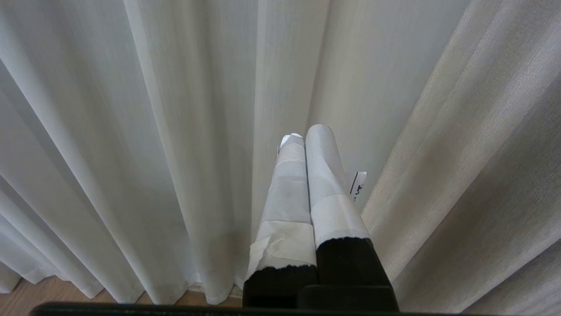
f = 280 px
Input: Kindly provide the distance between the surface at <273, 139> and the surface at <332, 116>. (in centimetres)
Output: I'd say 10.1 cm.
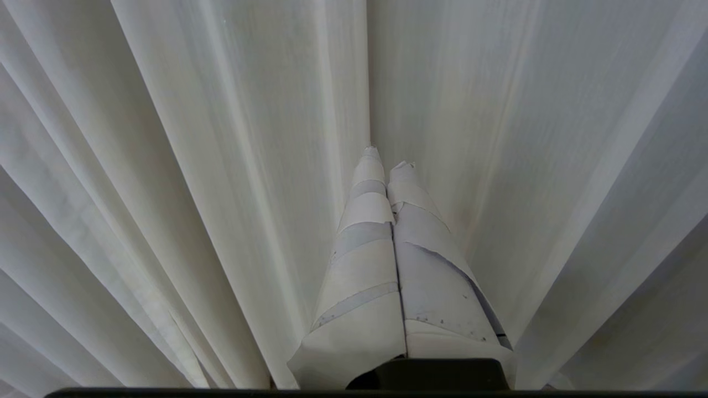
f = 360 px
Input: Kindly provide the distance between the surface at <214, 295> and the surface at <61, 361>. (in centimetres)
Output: I'd say 33.3 cm.
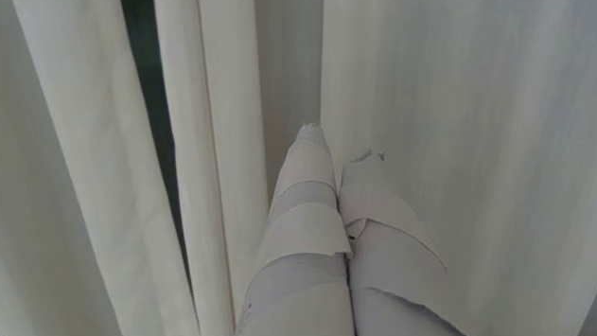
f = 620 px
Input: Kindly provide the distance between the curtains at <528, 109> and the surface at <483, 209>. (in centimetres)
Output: I'd say 9.0 cm.
